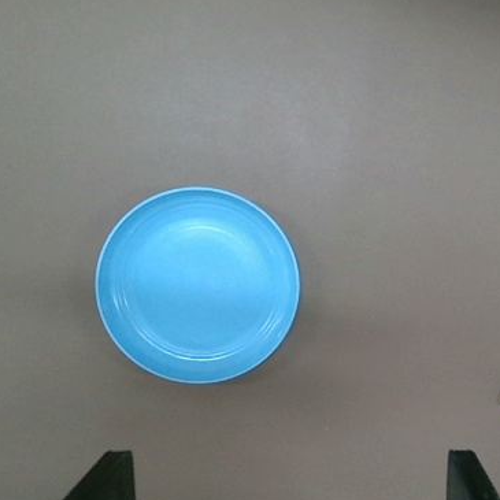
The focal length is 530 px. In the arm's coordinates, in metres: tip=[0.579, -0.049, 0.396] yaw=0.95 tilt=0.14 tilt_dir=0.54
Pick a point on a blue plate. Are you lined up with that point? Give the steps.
Blue plate: at (199, 281)
Where the gripper would land: (266, 267)
Gap right in the picture ≈ -0.069 m
Gap up in the picture ≈ -0.011 m
Picture right, in the arm's axes = (cos(yaw), sin(yaw)) = (cos(0.95), sin(0.95)) = (0.582, 0.813)
Picture up, in the arm's axes = (-sin(yaw), cos(yaw)) = (-0.813, 0.582)
Move = gap right * picture right + gap up * picture up = -0.069 * (0.582, 0.813) + (-0.011) * (-0.813, 0.582) = (-0.031, -0.062) m
Target = tip + move = (0.579, -0.049) + (-0.031, -0.062) = (0.548, -0.111) m
Distance to move = sqrt((-0.031)^2 + (-0.062)^2) = 0.069 m
Lined up (within 0.02 m)? 0.069 >= 0.02, so no
